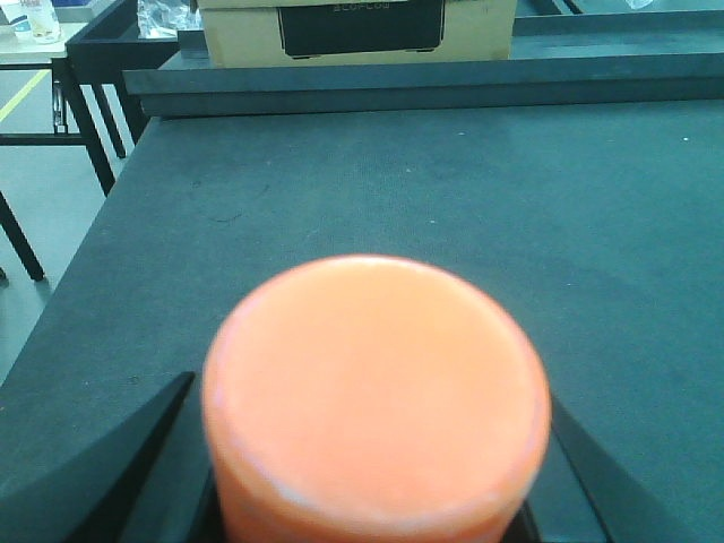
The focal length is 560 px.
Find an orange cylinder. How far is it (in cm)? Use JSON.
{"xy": [378, 402], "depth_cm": 7.5}
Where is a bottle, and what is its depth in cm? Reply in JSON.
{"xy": [49, 36], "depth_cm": 127.9}
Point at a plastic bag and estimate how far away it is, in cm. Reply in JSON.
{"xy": [162, 17], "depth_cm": 131.6}
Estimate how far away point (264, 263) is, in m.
0.638
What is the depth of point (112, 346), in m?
0.557
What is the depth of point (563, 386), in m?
0.498
